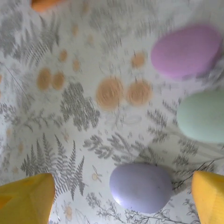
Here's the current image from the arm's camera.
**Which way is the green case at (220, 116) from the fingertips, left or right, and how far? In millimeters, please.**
72 right

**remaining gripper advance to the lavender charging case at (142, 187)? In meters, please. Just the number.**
0.047

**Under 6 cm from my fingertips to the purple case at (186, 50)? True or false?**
False

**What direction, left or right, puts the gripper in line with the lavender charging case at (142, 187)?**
right

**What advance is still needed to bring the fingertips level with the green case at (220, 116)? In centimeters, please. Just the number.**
4.9

